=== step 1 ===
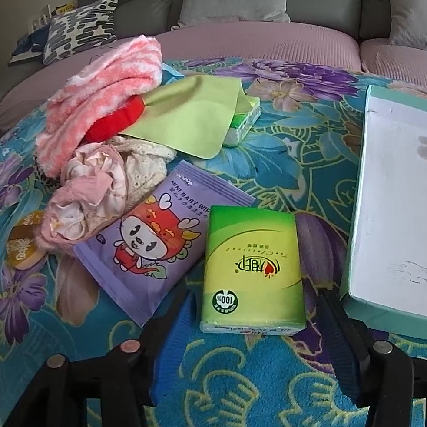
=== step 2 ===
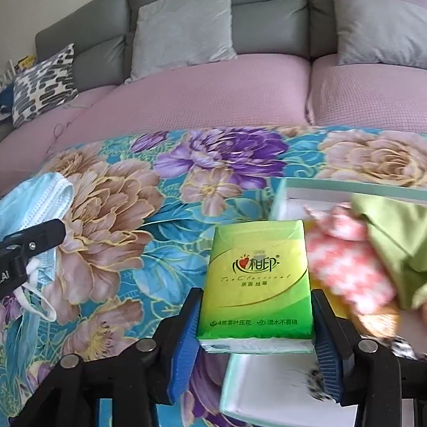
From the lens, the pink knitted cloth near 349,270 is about 19 cm away.
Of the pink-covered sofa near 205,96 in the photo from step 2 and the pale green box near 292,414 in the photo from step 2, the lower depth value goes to the pale green box.
